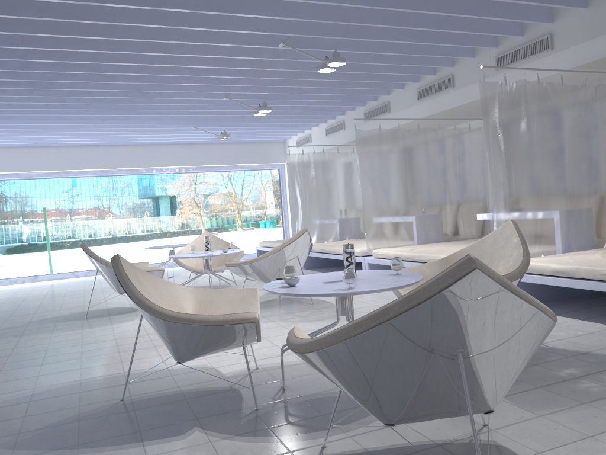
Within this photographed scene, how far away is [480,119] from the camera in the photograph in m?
7.00

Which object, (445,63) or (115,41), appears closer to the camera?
(115,41)

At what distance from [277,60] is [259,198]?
292 inches

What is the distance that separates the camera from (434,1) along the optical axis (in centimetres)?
430

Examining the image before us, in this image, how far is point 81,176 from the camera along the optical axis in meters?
9.90

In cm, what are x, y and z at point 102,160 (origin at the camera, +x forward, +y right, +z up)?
(990, -378, 127)

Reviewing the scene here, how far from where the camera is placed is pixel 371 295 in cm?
537

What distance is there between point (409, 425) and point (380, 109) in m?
6.04

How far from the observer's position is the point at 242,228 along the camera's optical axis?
12767 millimetres

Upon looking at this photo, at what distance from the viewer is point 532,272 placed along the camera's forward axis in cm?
395

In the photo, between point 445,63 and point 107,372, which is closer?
point 107,372

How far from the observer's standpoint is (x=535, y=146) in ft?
14.6

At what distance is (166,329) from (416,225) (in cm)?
474

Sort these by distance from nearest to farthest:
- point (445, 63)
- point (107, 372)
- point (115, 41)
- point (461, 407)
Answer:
1. point (461, 407)
2. point (107, 372)
3. point (115, 41)
4. point (445, 63)

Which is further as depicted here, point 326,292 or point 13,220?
point 13,220

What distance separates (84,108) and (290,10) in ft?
12.5

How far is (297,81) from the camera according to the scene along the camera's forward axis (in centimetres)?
648

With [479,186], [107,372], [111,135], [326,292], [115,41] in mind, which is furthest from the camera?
[111,135]

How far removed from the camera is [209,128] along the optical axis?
9234 mm

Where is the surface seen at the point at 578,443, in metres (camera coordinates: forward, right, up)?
(1.89, 0.99, -0.77)

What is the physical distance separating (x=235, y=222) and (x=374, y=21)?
8.68 meters

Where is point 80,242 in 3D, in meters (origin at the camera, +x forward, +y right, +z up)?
(11.38, -4.83, -0.33)

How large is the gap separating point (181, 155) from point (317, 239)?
3.69 meters
